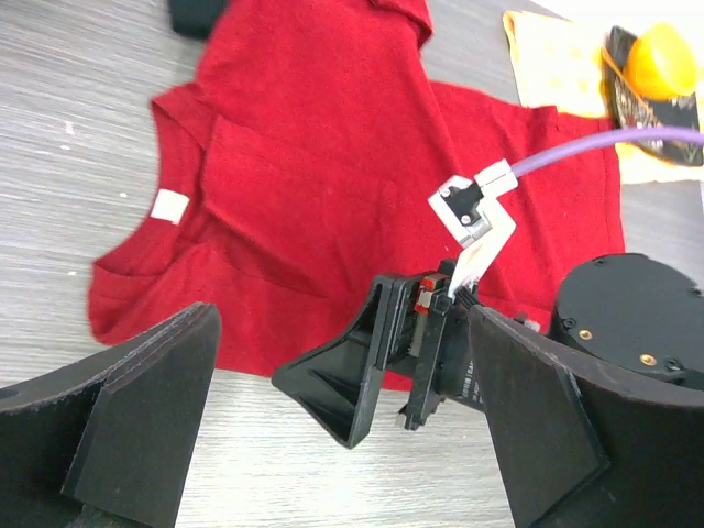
Which object has the greater depth, the spot at (488, 140) or the white label at (171, 205)? -> The spot at (488, 140)
The spot at (86, 231) is how far from the camera, in centimeters? -> 33.2 cm
How much distance separates the camera from the spot at (570, 94), in centimeters? -> 58.7 cm
